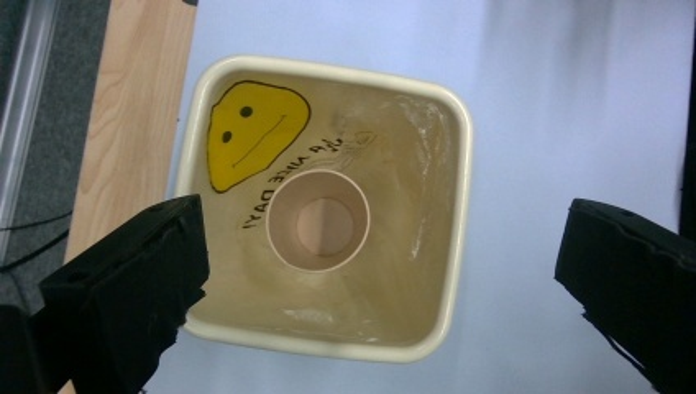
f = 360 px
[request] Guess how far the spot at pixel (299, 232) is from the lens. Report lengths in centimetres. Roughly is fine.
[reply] 33 cm, roughly.
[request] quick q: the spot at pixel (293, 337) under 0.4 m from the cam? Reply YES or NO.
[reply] YES
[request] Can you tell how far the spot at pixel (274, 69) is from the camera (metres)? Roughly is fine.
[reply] Its depth is about 0.20 m.
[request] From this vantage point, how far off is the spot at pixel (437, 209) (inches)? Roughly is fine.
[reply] The camera is 8 in from the spot at pixel (437, 209).
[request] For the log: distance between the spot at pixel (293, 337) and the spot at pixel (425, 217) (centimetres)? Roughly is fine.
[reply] I'd say 11 cm.
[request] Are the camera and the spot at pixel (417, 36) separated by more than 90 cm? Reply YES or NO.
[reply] NO
